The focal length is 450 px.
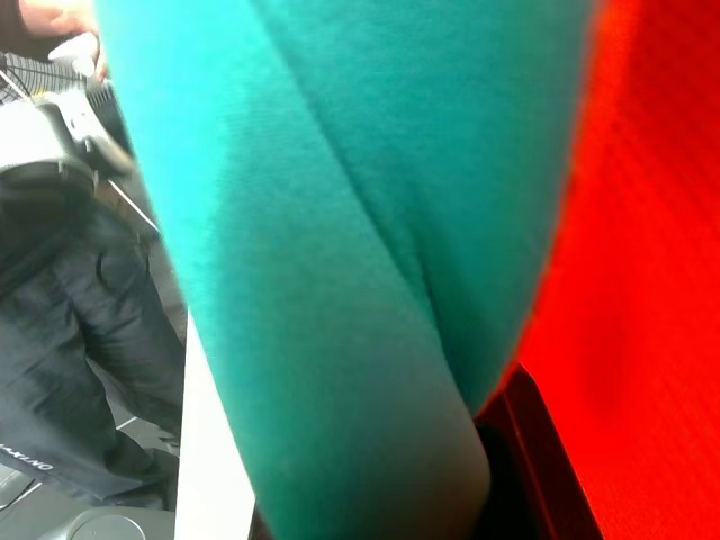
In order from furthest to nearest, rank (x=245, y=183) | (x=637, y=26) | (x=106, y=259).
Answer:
(x=106, y=259), (x=637, y=26), (x=245, y=183)

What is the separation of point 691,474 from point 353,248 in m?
0.111

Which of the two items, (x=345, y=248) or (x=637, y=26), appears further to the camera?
(x=637, y=26)

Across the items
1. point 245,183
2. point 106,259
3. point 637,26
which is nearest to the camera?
point 245,183

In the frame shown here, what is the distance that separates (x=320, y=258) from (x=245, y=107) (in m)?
0.019

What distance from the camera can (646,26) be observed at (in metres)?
0.081

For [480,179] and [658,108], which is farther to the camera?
[658,108]

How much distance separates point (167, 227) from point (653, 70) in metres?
0.091

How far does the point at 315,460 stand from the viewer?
0.056 meters

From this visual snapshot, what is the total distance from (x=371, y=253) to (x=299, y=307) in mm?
11

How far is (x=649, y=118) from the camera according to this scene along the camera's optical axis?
0.286 ft

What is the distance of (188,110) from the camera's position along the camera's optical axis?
0.052 meters

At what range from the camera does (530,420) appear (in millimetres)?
65

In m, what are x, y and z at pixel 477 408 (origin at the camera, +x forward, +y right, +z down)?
(0.068, 0.019, 0.021)

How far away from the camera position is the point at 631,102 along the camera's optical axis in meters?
0.088

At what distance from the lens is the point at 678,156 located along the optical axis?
8.5 cm

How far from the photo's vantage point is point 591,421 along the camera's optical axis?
0.368 feet

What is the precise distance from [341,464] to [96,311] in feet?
2.526

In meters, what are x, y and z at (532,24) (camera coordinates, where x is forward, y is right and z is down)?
(0.053, 0.021, -0.029)

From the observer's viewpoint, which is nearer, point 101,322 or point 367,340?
point 367,340

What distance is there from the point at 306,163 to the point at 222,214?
0.038ft

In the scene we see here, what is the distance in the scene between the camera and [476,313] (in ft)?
0.207

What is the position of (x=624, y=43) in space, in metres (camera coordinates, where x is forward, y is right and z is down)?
(0.085, 0.053, -0.044)
